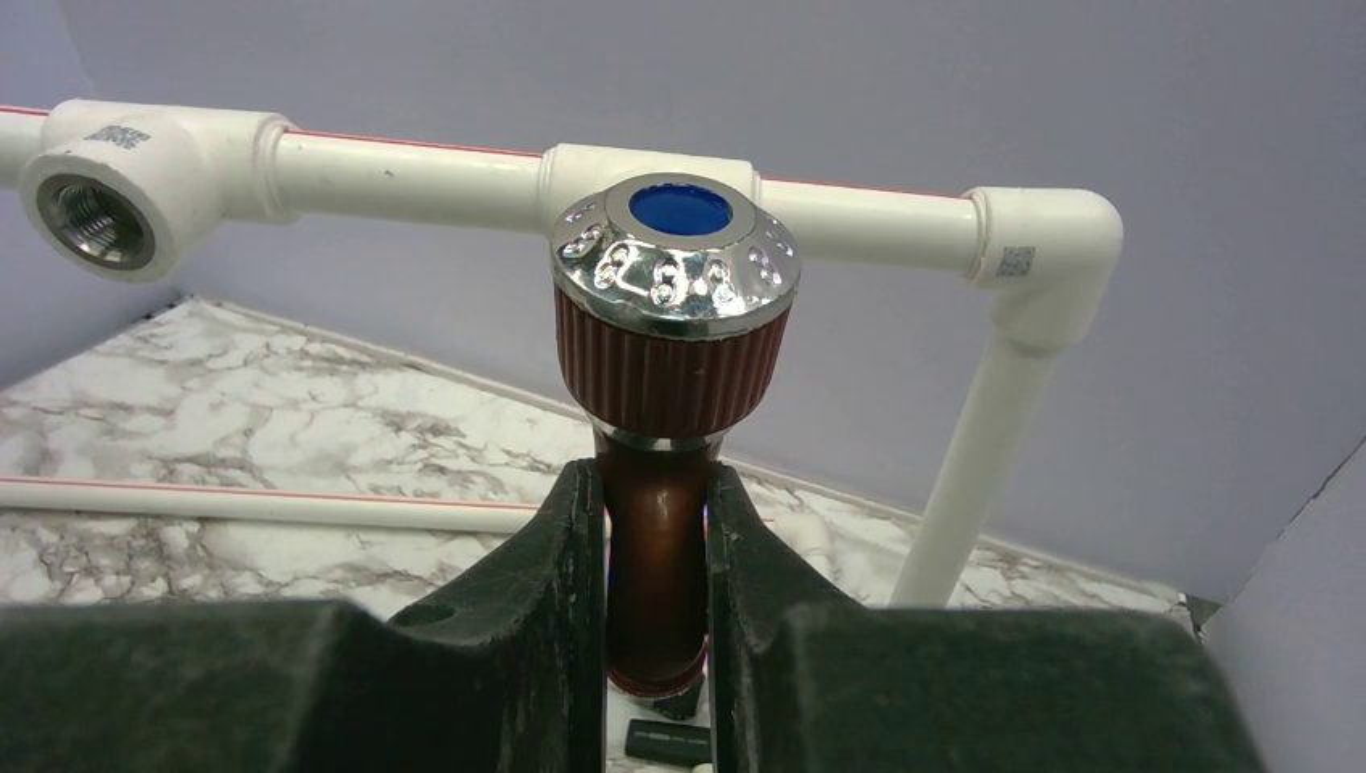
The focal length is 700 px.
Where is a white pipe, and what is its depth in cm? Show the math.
Position in the image: (1012, 379)
Opposite edges: (943, 465), (1001, 488)
Apparent size = √((1001 - 943)² + (488 - 465)²) = 62 px
True size ≈ 2.4 cm
Distance from the camera = focal length · true size / apparent size = 700 · 2.4 / 62 = 27.1 cm
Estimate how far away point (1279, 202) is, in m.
0.433
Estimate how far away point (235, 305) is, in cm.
83.5
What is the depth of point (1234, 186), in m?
0.435
